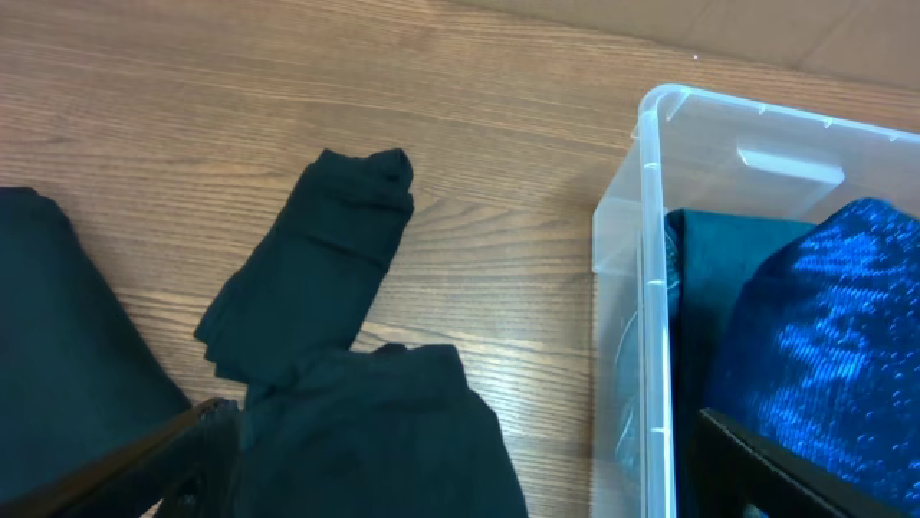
Question: Operator question: is the black cloth near (91, 394) to the gripper's left in this view?
Answer: yes

Question: How far should the end effector advance along its axis to be level with the black cloth near (91, 394)?
Answer: approx. 145 millimeters

